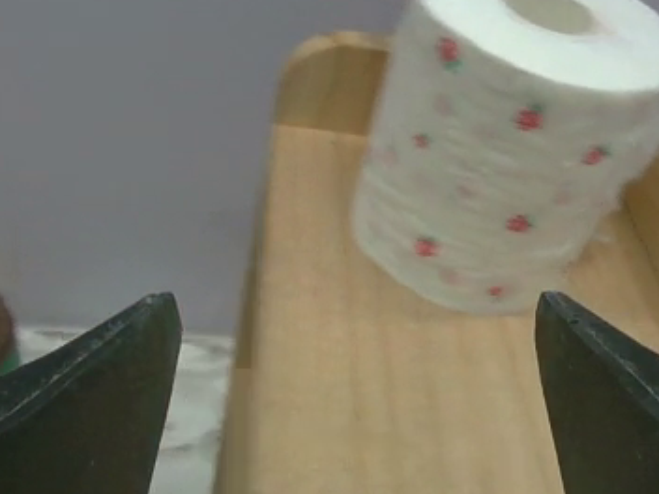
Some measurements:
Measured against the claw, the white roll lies right.
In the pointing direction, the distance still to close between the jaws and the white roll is 10.7 cm.
